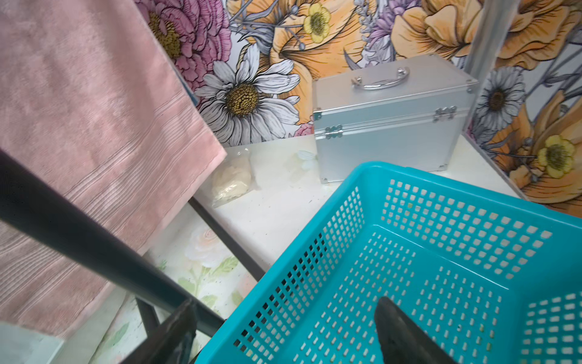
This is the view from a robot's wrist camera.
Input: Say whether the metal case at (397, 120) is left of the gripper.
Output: no
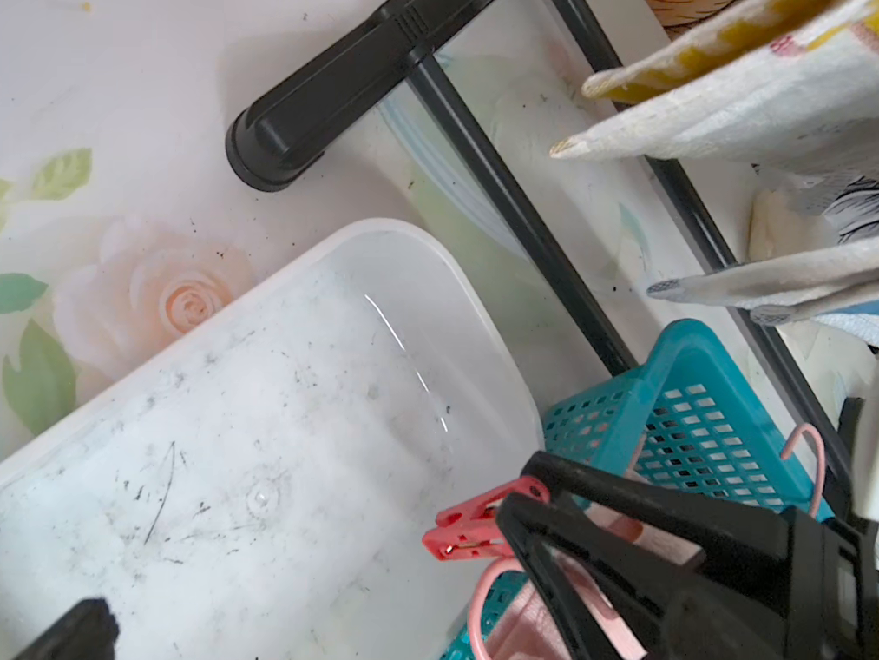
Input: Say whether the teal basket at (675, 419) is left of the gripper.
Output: no
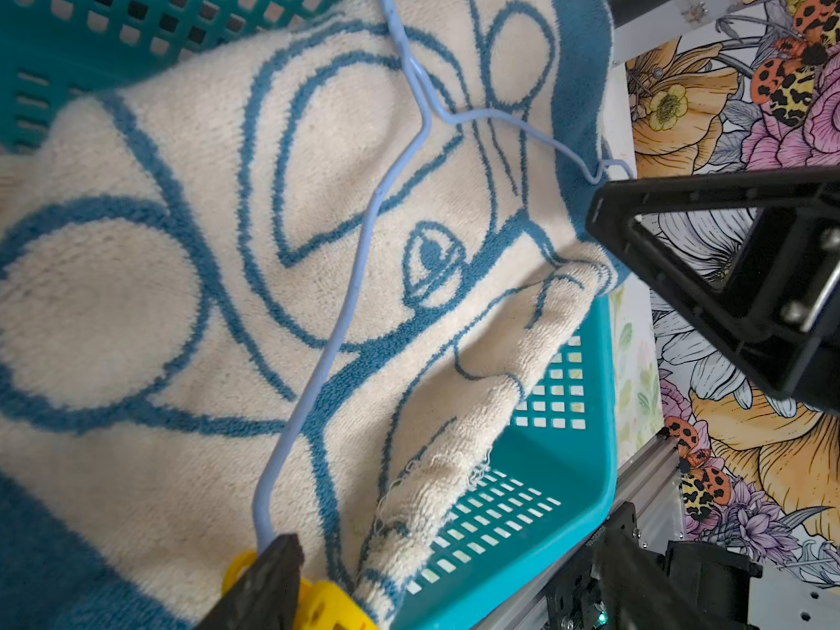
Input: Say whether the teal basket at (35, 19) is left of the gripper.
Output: yes
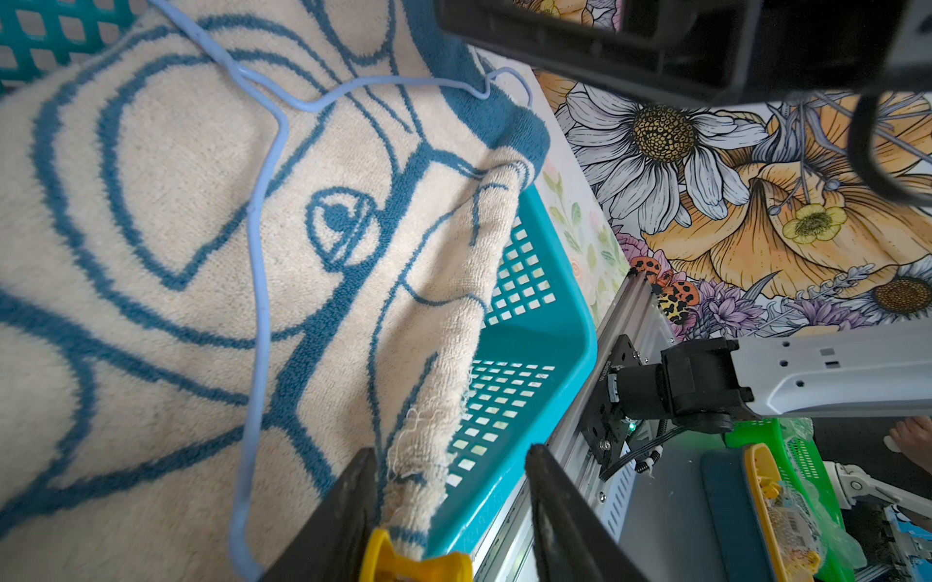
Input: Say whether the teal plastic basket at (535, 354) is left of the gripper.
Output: no
